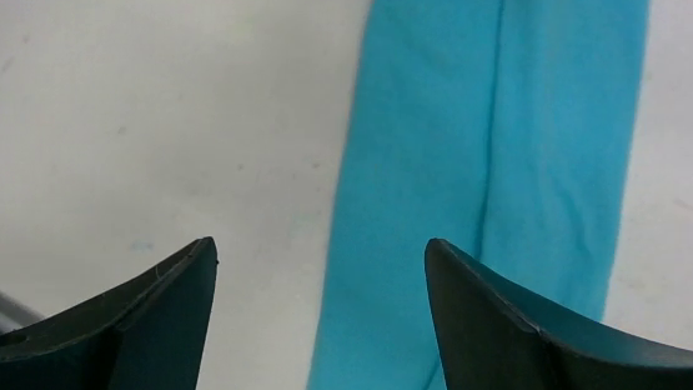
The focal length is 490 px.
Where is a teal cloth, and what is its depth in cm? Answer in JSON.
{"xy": [487, 145], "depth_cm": 30.3}
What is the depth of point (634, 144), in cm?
30.1
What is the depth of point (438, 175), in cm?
30.8
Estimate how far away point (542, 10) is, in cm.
29.7
